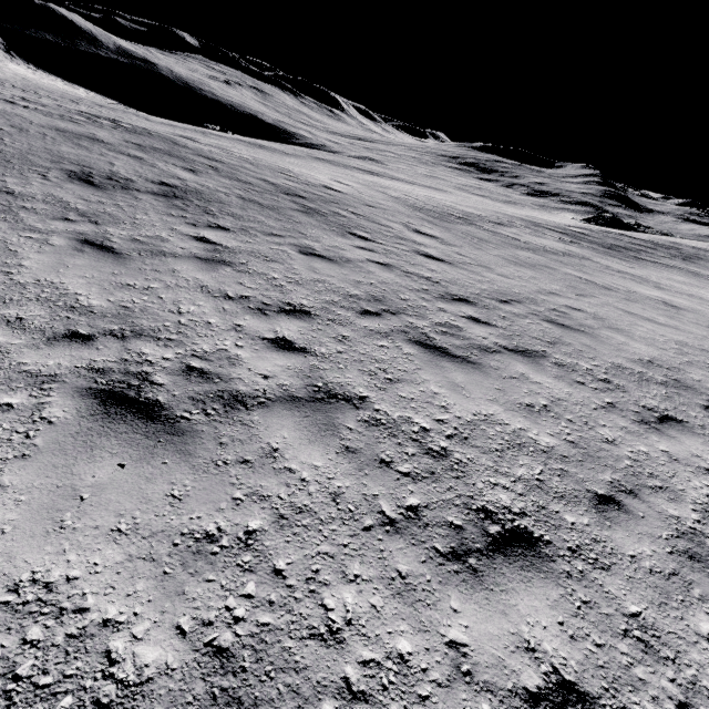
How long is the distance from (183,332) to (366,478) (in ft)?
9.54

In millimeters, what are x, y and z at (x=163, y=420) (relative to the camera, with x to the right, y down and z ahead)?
(-1720, 593, 3191)

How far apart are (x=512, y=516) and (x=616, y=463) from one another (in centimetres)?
190

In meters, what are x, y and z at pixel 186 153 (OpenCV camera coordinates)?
(-6.68, -8.00, 14.10)

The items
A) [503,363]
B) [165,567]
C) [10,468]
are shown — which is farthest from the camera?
[503,363]

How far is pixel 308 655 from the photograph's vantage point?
6.61ft

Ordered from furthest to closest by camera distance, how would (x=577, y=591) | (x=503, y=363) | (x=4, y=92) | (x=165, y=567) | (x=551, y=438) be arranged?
(x=4, y=92)
(x=503, y=363)
(x=551, y=438)
(x=577, y=591)
(x=165, y=567)

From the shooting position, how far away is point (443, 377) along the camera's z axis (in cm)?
491

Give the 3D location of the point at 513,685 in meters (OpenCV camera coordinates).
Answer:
(0.95, 1.97, 2.12)

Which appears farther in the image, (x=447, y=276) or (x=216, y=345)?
(x=447, y=276)

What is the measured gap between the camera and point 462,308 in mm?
7480

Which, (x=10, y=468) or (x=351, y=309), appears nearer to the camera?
(x=10, y=468)

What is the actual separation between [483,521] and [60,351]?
14.5ft

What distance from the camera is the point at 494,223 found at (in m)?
20.4

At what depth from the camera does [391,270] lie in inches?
338

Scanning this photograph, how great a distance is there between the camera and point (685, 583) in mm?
2959

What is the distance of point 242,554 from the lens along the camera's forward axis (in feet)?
7.83

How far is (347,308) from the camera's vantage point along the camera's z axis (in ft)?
20.2

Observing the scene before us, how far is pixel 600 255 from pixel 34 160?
2424 centimetres

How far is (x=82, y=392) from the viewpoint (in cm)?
325

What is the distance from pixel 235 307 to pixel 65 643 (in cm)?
409

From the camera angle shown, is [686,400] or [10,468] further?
[686,400]

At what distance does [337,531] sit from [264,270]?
17.1 feet
